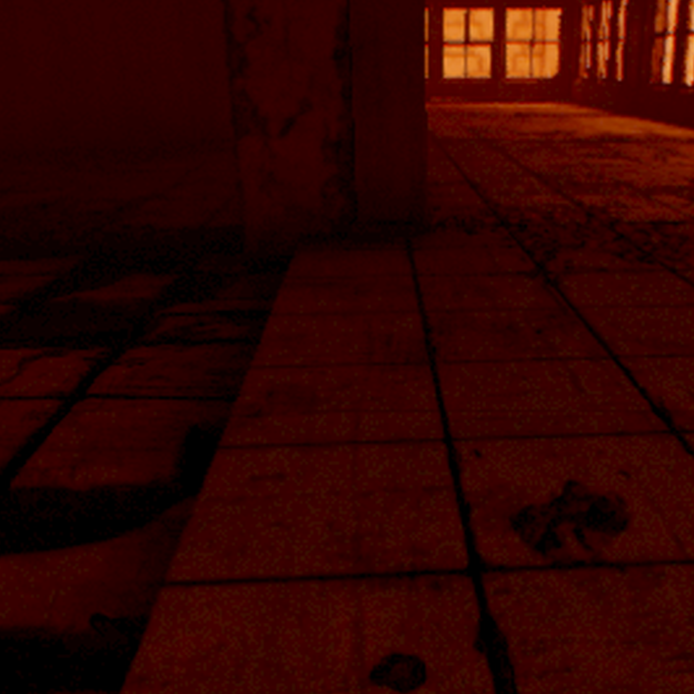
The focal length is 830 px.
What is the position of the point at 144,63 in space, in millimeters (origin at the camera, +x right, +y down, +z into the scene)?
(-2026, -2903, 9024)

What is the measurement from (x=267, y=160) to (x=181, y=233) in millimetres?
685

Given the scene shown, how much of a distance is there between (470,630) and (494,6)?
1863cm

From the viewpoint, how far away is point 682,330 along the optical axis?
272cm

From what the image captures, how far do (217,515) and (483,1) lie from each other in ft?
59.8

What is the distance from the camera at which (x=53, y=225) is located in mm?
4932

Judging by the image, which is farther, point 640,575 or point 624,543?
point 624,543

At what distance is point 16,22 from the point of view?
352 inches

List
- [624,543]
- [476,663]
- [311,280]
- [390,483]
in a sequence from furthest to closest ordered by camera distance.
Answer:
[311,280] > [390,483] > [624,543] > [476,663]

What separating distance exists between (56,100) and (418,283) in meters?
6.98

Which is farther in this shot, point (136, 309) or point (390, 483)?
point (136, 309)

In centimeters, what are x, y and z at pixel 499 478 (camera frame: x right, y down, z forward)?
(34, 29, 179)

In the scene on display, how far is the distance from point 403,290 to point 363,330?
530 millimetres

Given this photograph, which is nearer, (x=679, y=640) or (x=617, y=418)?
(x=679, y=640)

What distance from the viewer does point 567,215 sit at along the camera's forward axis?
4875 mm

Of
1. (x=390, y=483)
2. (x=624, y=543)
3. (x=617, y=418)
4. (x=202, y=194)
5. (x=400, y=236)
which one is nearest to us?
(x=624, y=543)

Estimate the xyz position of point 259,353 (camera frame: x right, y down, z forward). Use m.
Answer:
(-0.26, 0.03, 2.66)

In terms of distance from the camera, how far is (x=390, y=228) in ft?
14.4

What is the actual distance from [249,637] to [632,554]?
700 mm

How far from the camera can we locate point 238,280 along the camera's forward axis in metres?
4.00

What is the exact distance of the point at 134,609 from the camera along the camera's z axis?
158 centimetres

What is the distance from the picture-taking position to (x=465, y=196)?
5627 mm

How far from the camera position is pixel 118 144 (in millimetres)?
9244
